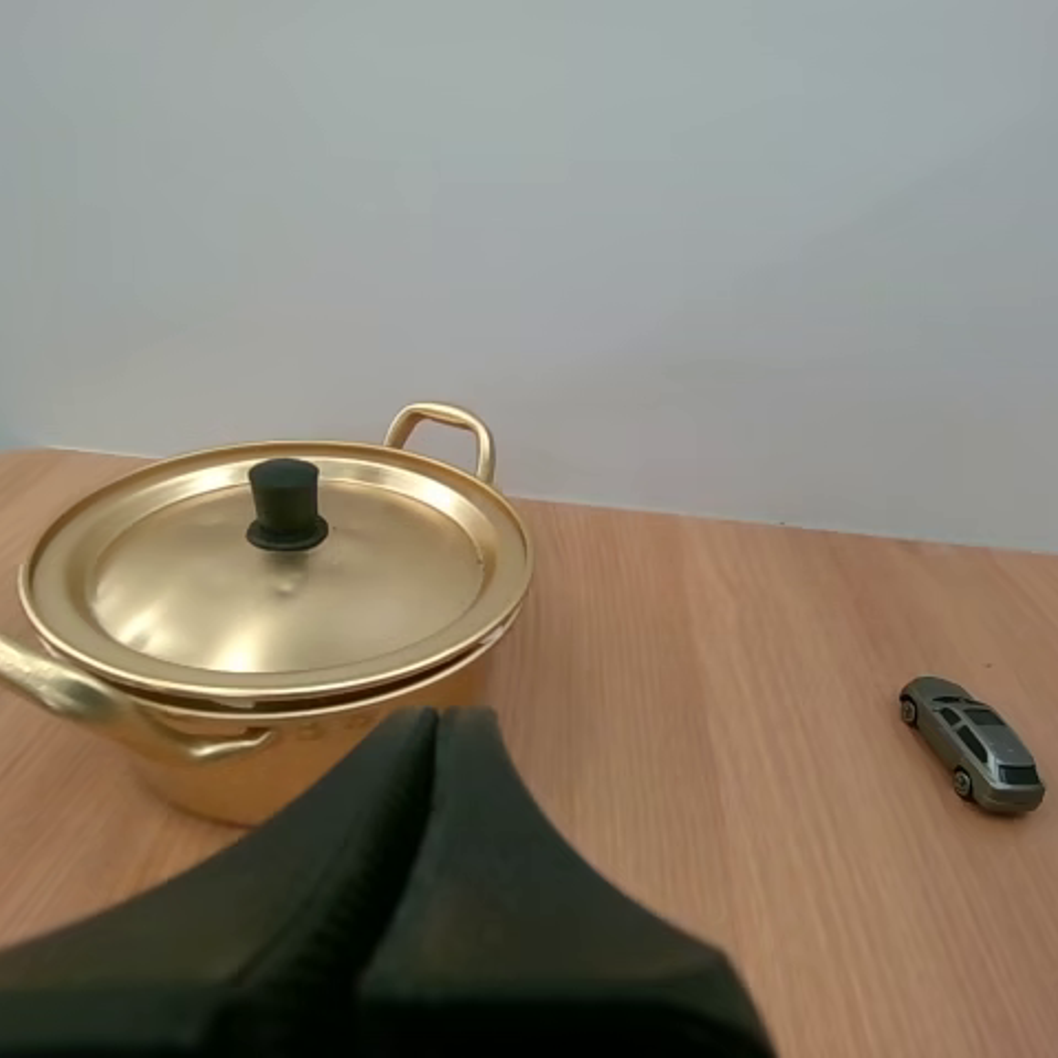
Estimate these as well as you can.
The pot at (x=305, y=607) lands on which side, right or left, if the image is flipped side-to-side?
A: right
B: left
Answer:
A
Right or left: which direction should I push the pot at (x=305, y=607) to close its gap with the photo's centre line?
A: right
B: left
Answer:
A
